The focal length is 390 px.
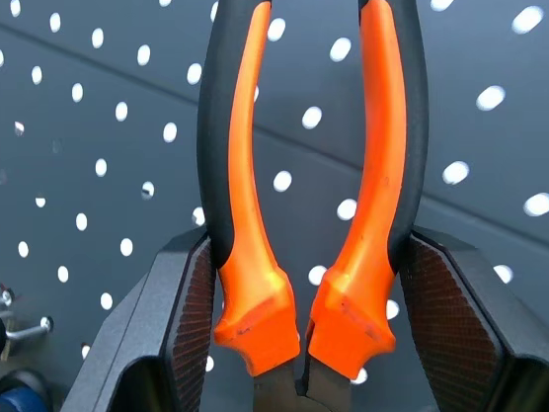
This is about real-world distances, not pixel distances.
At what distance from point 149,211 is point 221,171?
75 mm

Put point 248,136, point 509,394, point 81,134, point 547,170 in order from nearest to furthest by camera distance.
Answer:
point 509,394
point 248,136
point 547,170
point 81,134

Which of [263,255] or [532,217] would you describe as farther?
[532,217]

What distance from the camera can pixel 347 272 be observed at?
0.275 feet

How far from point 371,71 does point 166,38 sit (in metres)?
0.094

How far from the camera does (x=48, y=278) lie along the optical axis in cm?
16.0

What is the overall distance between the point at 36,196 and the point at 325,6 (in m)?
0.139

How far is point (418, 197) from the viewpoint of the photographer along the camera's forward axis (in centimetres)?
8.5

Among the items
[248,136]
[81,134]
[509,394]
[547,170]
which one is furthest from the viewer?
[81,134]

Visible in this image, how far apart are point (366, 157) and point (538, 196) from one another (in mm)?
62

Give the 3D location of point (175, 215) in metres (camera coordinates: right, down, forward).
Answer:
(-0.037, 0.004, 0.143)

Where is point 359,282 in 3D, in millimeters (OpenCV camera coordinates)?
(18, 16, 83)

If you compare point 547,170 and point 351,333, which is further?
point 547,170

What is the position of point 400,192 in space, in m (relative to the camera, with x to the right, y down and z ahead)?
(0.026, -0.003, 0.082)

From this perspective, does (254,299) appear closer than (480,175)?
Yes

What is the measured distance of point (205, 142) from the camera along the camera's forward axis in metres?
0.081

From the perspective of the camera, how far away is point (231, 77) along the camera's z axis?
8.0 cm

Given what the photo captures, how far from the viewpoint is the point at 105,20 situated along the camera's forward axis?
0.155 metres

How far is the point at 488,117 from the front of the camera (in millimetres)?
117

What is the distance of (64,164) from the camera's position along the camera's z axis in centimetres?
16.1

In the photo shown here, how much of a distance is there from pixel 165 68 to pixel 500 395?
140 mm

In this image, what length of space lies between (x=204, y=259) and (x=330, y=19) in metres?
0.093

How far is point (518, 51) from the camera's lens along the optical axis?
0.114 m
